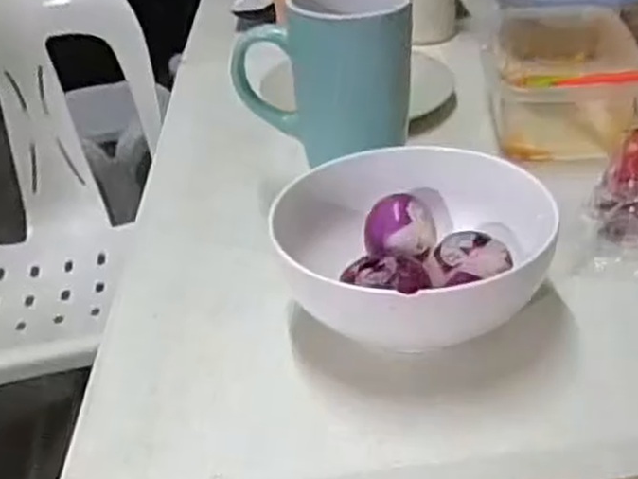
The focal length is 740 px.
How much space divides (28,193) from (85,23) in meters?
0.281

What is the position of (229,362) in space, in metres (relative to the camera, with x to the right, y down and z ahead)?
(-0.055, 0.077, 0.469)

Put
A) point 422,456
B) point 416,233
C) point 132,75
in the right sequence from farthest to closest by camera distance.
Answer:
1. point 132,75
2. point 416,233
3. point 422,456

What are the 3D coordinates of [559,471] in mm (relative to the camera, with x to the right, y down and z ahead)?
(126, 121, 371)

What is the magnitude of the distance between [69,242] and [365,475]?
0.937m

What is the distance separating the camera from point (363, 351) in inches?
18.08

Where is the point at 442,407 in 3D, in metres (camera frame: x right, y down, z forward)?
(0.071, 0.097, 0.417)

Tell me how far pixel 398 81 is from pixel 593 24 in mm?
285

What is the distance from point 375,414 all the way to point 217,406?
0.300 feet

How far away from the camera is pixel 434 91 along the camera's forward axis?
74.3cm

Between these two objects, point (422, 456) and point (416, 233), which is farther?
point (416, 233)

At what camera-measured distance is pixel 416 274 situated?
445mm

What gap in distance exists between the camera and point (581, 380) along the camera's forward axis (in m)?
0.426

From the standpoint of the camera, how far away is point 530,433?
1.296 feet

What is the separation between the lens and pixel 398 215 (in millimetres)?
490

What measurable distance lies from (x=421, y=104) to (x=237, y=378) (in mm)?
372

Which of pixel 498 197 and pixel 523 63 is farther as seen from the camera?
pixel 523 63

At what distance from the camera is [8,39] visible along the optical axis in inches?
46.53

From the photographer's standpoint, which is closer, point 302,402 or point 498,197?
point 302,402

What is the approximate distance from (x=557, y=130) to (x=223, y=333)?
376 mm

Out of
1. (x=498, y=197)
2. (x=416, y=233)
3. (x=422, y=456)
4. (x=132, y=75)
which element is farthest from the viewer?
(x=132, y=75)

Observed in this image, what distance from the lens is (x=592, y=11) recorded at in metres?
0.725

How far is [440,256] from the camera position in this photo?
0.463m
